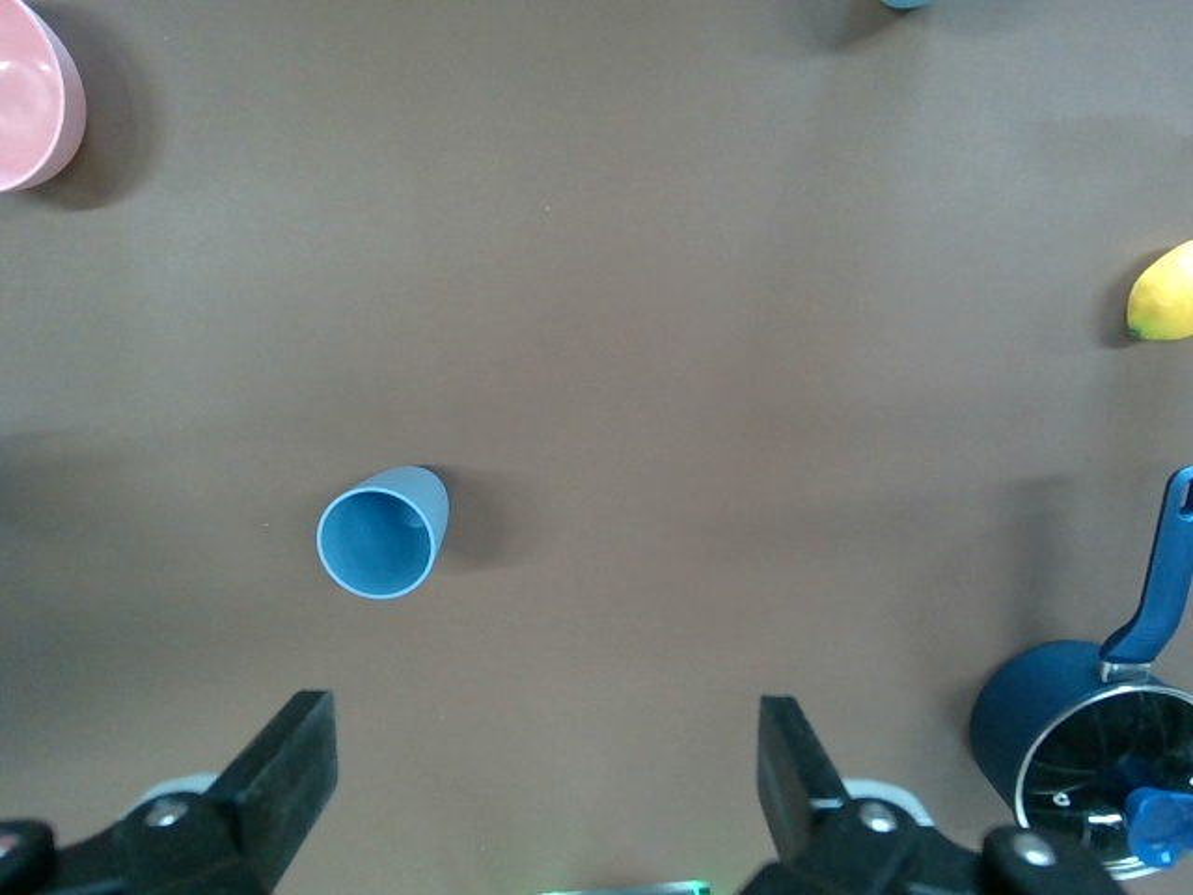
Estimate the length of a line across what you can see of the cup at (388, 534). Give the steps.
True size ~ 9.7 cm
Endpoints: (326, 569), (448, 502)
Size in pixels = sqrt((448 - 326)**2 + (569 - 502)**2) = 139 px
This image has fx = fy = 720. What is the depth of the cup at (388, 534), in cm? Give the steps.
Distance from the camera = focal length * true size / size in pixels = 720 * 9.7 / 139 = 50.2 cm
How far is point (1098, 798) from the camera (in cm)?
54.5
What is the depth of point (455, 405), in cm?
55.7
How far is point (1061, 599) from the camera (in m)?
0.59
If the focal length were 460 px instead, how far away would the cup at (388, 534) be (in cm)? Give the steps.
Distance from the camera = focal length * true size / size in pixels = 460 * 9.7 / 139 = 32.1 cm
